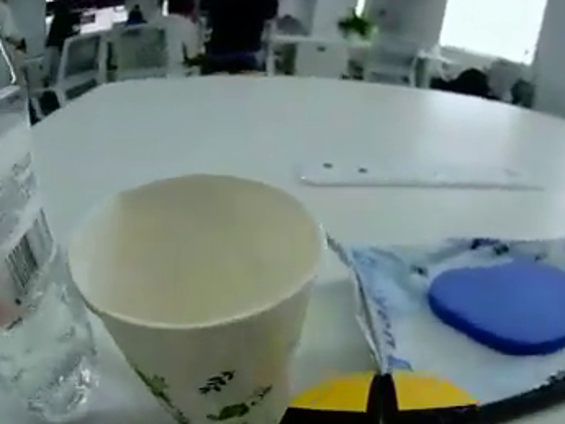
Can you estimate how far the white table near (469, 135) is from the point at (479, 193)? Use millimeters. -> 235 mm
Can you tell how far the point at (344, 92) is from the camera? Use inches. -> 26.2 in
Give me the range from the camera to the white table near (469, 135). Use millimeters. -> 485 mm
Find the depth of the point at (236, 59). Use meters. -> 2.317 m
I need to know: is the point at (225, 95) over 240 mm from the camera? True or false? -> true
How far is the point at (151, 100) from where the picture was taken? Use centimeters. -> 56.9 cm
